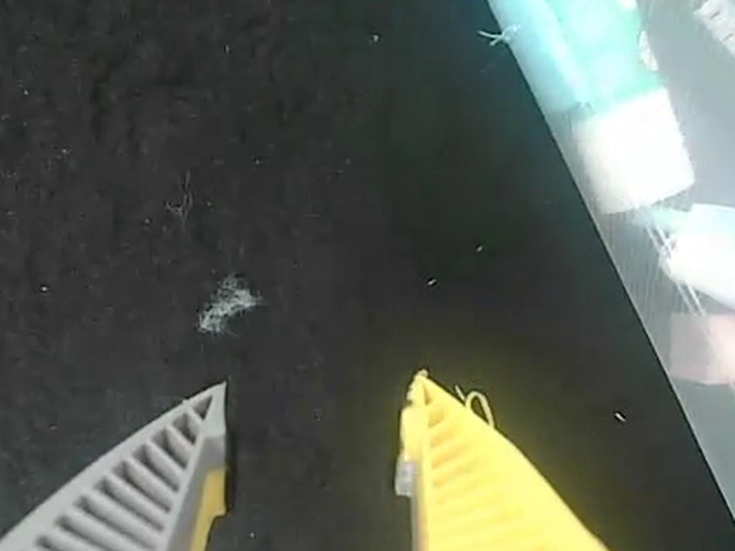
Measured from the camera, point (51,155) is eight inches away.
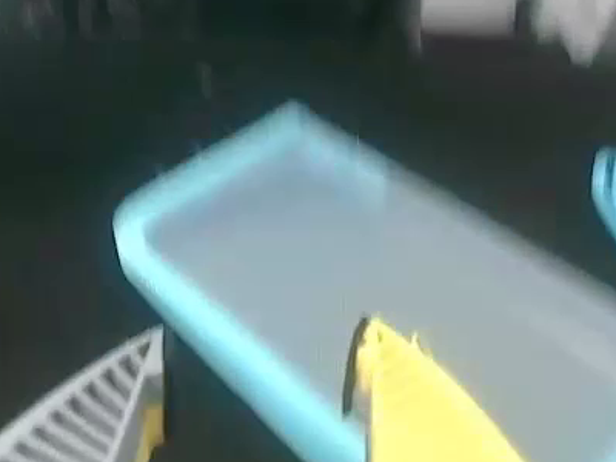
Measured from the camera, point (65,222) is thirteen inches away.
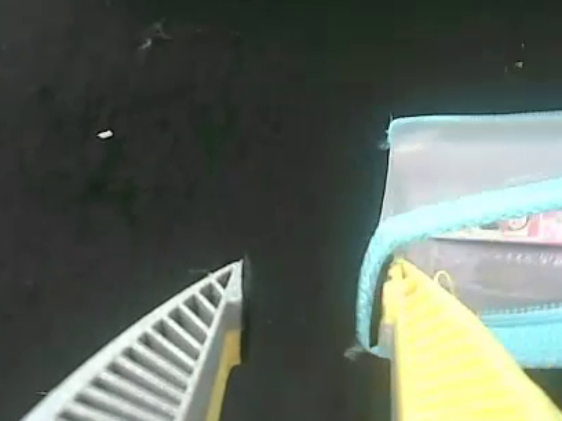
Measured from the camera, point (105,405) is four inches away.
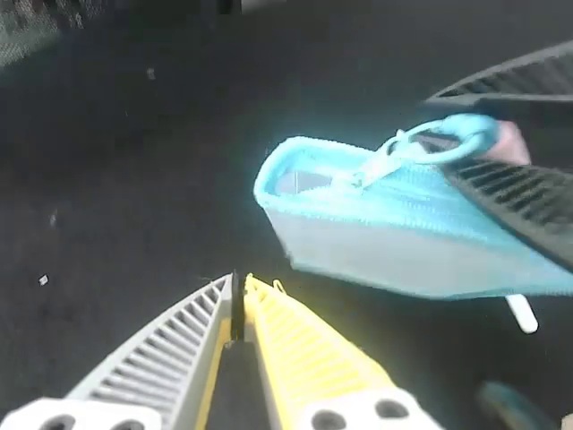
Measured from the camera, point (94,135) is eighteen inches away.
